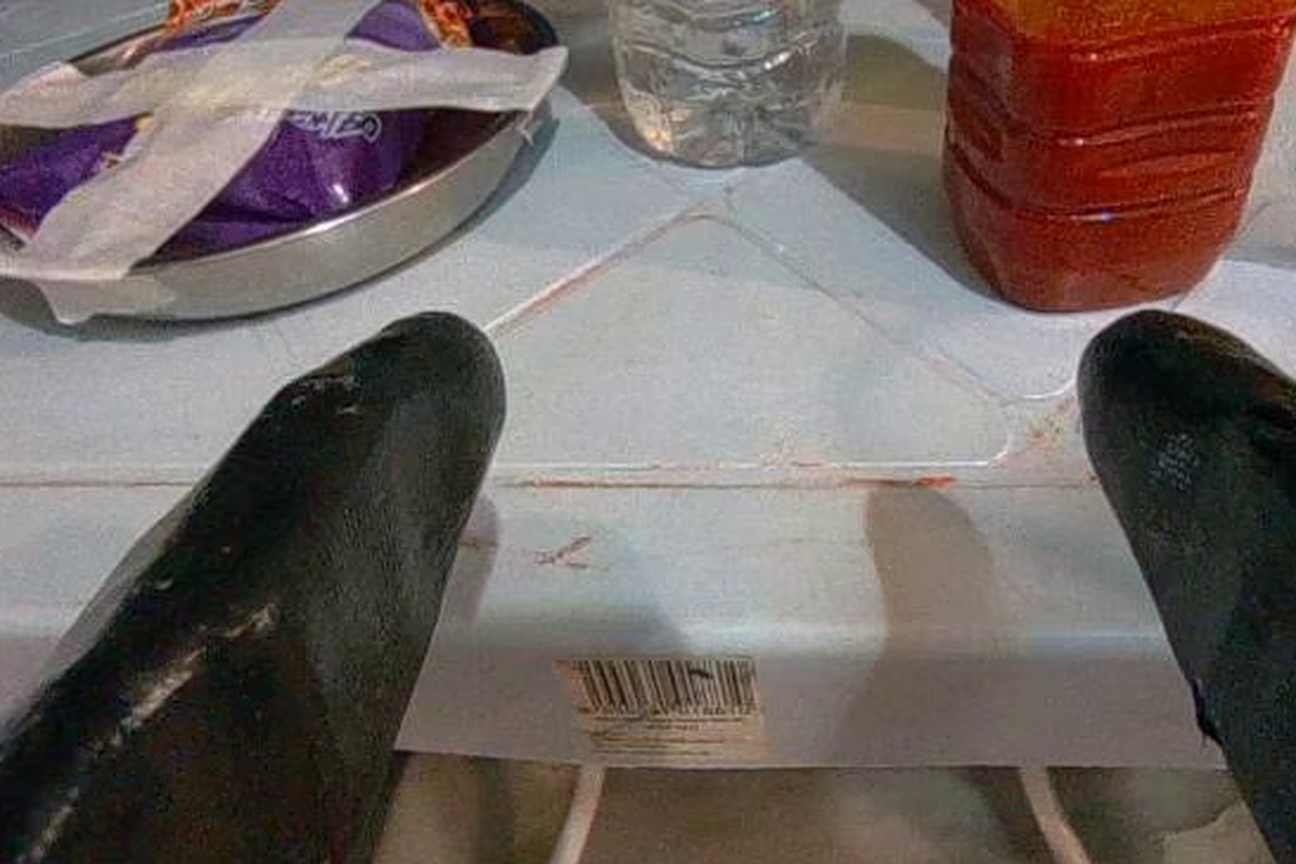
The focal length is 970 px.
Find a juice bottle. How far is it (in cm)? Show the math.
Pixel: (1136, 15)
Edges: (952, 18), (1295, 36)
Size in pixels = sqrt((1295 - 952)**2 + (36 - 18)**2) = 343 px
Real size ~ 5.9 cm
Distance from the camera = focal length * real size / size in pixels = 970 * 5.9 / 343 = 16.7 cm
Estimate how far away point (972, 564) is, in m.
0.151
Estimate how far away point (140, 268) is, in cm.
20.0
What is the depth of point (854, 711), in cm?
14.9
